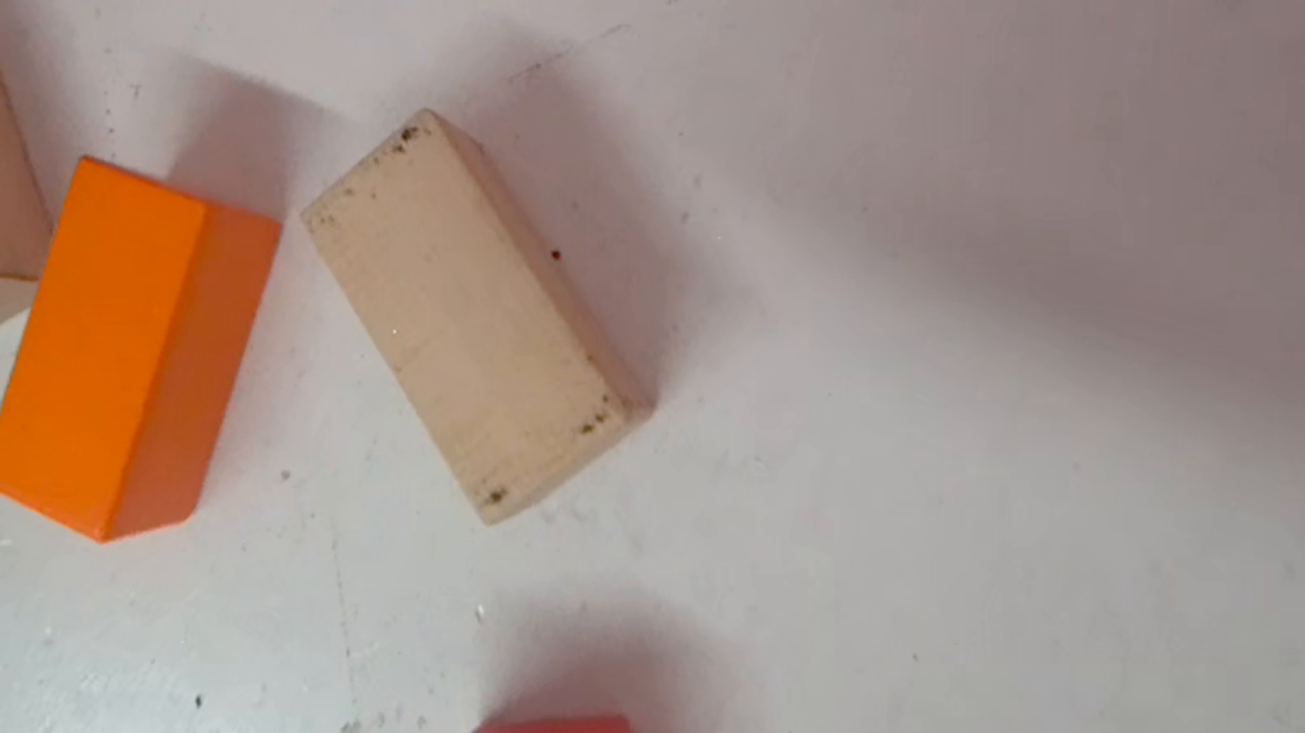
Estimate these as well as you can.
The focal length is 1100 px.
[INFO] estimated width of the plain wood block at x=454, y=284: 3.2 cm
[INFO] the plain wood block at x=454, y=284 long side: 6.1 cm
